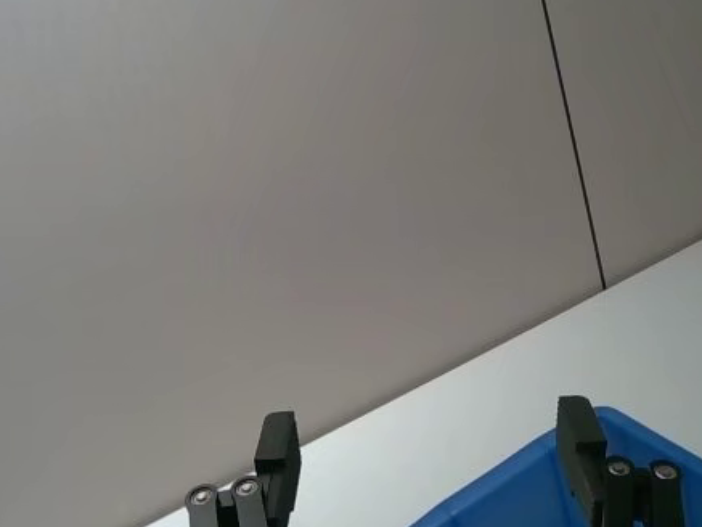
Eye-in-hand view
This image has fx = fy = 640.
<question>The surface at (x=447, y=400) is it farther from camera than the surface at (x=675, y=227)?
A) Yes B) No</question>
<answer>B) No</answer>
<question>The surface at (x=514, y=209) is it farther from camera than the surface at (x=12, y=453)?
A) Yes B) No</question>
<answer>A) Yes</answer>
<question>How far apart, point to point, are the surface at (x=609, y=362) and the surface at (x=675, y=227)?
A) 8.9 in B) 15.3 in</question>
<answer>A) 8.9 in</answer>
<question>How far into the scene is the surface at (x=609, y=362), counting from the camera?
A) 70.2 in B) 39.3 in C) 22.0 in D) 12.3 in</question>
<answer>C) 22.0 in</answer>
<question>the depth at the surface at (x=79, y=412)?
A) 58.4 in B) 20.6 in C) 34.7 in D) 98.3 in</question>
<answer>B) 20.6 in</answer>
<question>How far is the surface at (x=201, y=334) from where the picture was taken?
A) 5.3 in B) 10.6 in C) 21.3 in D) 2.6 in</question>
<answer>C) 21.3 in</answer>
